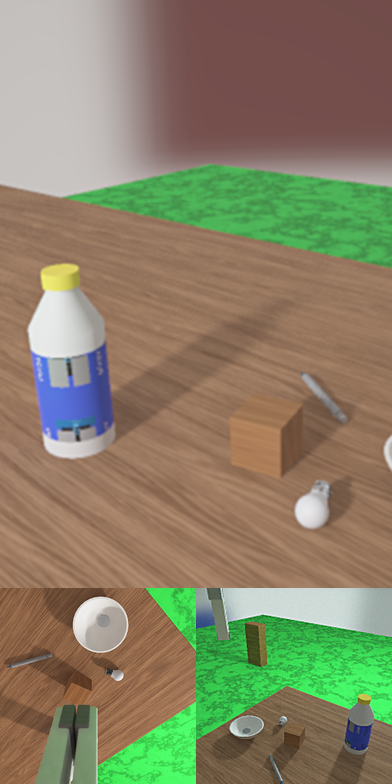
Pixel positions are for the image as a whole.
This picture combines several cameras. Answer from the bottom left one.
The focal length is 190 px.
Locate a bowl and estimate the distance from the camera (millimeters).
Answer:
(96,632), 357 millimeters

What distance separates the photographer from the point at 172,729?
1735mm

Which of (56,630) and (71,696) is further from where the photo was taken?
(71,696)

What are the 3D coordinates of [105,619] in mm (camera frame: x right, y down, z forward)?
(14, -120, 342)

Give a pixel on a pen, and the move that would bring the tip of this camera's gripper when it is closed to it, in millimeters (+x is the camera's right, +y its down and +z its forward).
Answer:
(30, 660), offset (-125, -71, 287)

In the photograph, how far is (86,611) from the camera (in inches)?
13.00

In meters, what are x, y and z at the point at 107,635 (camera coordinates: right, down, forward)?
(0.017, -0.096, 0.359)

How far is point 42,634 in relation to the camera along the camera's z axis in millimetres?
361

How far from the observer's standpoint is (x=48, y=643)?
0.37 m

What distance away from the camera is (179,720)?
167.3 cm

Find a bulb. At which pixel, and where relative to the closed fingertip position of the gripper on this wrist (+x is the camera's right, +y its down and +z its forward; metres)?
(114,674), offset (0.044, -0.044, 0.295)

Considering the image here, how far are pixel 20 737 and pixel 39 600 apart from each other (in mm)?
362

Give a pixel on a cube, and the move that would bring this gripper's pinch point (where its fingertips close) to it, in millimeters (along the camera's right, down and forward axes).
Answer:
[77, 688], offset (-30, -14, 283)

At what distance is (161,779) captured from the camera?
2191 millimetres

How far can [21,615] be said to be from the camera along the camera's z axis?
13.47 inches

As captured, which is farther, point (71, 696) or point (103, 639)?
point (71, 696)

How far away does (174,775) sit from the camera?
7.040 feet

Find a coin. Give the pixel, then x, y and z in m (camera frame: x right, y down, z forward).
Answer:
[103,620], at (0.010, -0.118, 0.343)

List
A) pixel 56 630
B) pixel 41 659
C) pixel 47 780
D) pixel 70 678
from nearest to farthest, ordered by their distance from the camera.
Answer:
pixel 47 780 → pixel 56 630 → pixel 41 659 → pixel 70 678

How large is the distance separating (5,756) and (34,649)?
36.1 cm

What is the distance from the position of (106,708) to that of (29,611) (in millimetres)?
269

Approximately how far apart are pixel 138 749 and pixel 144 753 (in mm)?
92
